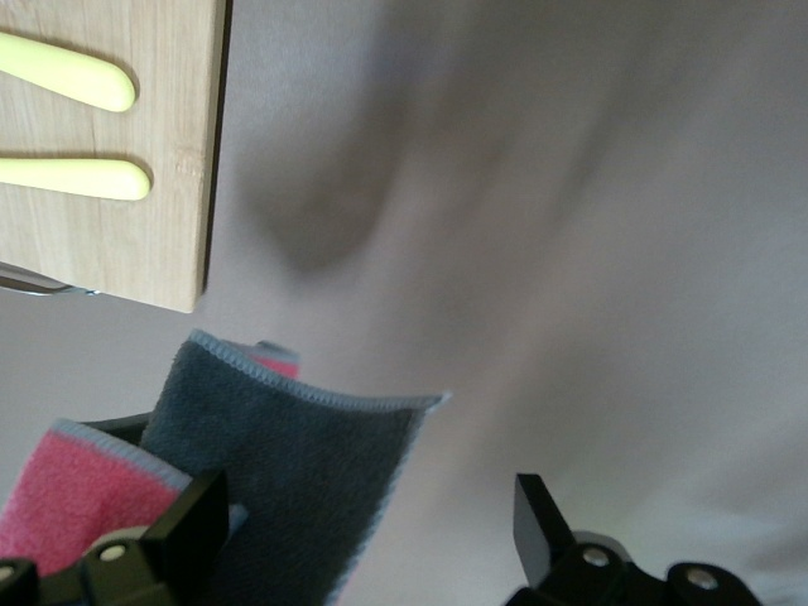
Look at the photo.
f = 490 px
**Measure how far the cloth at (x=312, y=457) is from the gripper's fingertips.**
24 mm

